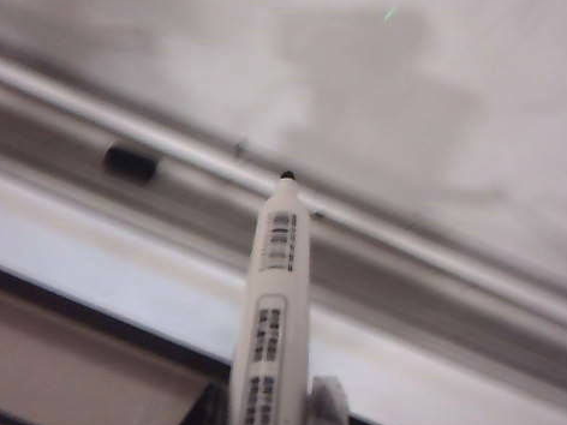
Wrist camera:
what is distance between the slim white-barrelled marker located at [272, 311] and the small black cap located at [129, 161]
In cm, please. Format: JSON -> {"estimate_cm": 29.6}
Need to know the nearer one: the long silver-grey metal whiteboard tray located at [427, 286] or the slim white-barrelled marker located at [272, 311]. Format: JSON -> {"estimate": "slim white-barrelled marker"}
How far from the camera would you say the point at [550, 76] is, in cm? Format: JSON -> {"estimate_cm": 27.6}
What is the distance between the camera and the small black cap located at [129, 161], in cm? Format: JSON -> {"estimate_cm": 38.4}
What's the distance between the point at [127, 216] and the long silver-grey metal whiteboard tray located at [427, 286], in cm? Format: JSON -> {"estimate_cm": 21.5}
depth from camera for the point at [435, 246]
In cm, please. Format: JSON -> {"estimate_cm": 39.4}
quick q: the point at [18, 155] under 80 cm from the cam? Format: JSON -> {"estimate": true}
